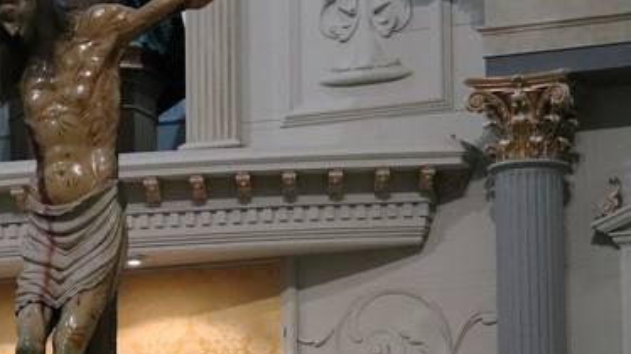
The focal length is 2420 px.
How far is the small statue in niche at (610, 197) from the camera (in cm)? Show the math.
Endpoints: (617, 175), (602, 220)
True size ≈ 21.3 cm
Size in pixels = √((617 − 602)² + (220 − 175)²) = 47 px
Depth = focal length × true size / size in pixels = 2420 × 21.3 / 47 = 1096.7 cm
